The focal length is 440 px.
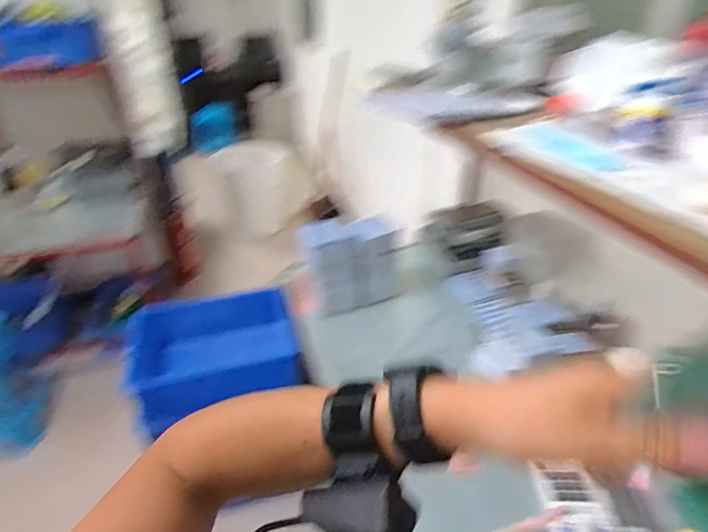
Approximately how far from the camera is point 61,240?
1.741 meters

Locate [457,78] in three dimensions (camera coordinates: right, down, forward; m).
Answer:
(0.270, -0.486, 1.148)

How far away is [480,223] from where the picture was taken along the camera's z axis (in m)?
1.413

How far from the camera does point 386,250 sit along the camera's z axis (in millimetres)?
1255

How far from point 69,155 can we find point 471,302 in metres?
1.848

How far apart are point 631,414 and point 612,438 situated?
0.60 inches

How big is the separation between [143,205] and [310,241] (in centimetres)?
116.7

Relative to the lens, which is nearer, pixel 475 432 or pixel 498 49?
pixel 475 432

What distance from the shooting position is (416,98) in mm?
1223

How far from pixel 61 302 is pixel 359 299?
6.235ft

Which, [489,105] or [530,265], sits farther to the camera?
[530,265]

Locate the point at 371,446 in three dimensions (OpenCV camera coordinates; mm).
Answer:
(11, 108, 266)

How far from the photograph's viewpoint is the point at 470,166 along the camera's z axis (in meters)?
1.520

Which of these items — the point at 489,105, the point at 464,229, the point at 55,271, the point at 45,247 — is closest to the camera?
the point at 489,105

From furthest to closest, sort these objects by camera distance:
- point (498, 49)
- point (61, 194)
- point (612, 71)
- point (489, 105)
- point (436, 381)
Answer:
point (61, 194) → point (498, 49) → point (489, 105) → point (612, 71) → point (436, 381)

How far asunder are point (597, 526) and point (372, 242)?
0.779 meters

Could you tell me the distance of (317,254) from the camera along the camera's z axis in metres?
1.238

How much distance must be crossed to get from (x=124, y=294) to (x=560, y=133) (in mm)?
2446

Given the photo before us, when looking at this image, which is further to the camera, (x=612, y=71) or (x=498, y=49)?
(x=498, y=49)

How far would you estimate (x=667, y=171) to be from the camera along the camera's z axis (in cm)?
56.5

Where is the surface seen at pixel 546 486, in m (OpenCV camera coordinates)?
(0.361, 0.413, 0.827)

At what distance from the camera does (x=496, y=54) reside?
42.17 inches

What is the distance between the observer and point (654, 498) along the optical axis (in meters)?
0.778
